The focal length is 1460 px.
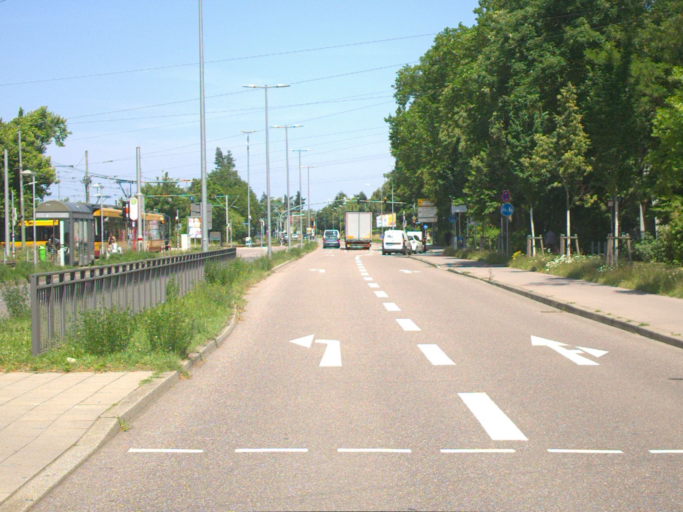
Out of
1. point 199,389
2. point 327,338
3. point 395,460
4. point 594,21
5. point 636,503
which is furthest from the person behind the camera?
point 594,21

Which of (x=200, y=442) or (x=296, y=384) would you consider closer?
(x=200, y=442)

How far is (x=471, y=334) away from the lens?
2162 cm

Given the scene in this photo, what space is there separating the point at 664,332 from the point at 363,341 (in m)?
4.42

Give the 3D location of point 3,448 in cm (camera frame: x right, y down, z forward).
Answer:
(-224, 127, 972)

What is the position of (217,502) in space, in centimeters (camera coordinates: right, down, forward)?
(-69, 136, 812)

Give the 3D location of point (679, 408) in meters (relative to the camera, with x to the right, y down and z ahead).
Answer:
(2.89, 1.30, 12.49)

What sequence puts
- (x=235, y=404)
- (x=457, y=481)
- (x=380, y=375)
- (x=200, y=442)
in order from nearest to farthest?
(x=457, y=481) → (x=200, y=442) → (x=235, y=404) → (x=380, y=375)

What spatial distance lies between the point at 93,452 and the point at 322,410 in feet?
9.68

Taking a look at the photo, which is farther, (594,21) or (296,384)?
(594,21)

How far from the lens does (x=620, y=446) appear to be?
34.2 feet

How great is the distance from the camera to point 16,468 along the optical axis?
29.7 feet

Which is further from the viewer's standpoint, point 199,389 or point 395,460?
point 199,389

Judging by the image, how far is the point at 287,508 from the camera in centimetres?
799

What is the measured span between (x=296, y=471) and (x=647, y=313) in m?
16.4

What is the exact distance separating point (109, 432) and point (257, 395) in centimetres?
316

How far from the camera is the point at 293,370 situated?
622 inches

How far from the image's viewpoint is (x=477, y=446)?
10.2 m

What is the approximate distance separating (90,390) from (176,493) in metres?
4.59

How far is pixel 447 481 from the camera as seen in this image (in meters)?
8.98

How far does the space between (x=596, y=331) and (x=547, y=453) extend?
12636 millimetres

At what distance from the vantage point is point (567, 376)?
1524cm

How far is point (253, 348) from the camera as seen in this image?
61.7ft
